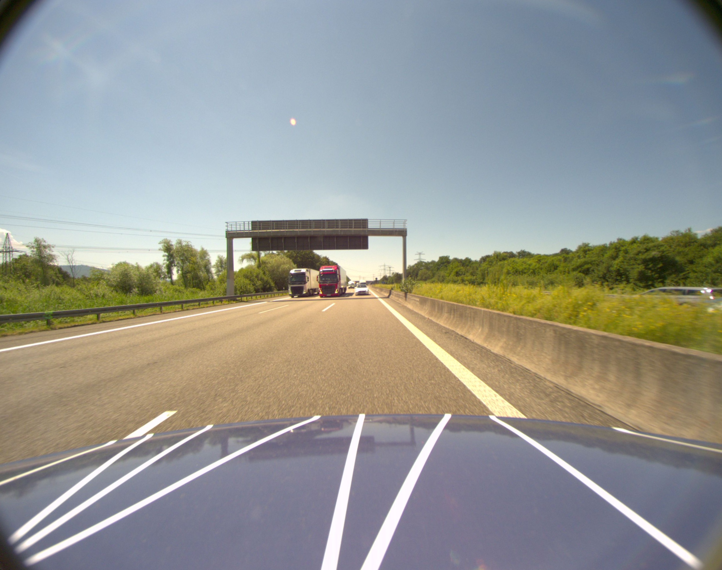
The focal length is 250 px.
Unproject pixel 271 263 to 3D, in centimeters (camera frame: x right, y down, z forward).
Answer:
(-2196, -587, 6124)

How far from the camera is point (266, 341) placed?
7.69 metres

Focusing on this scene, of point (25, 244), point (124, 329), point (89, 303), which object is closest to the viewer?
point (124, 329)

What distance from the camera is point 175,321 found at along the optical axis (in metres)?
13.0

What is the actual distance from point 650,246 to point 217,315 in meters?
77.3

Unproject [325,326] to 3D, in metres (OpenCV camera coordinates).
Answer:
(-1.50, 1.54, 10.17)

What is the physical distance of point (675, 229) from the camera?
62640 mm

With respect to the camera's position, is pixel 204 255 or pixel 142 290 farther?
pixel 204 255

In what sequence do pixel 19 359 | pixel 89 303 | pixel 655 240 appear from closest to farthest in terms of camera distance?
1. pixel 19 359
2. pixel 89 303
3. pixel 655 240

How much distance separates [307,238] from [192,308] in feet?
44.6

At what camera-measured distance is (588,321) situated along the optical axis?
451cm

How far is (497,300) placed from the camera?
26.3 feet

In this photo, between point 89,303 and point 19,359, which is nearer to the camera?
point 19,359

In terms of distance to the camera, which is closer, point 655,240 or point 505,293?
point 505,293

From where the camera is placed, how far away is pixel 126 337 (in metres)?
9.04

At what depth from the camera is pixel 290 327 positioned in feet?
32.5

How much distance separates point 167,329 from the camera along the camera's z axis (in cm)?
1062

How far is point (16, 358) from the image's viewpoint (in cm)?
671

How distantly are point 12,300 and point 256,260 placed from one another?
151 feet

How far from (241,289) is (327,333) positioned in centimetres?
3397

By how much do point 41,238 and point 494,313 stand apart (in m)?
68.0

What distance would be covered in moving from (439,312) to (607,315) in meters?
5.57

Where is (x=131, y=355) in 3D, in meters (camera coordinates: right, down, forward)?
(-5.97, 1.74, 6.54)
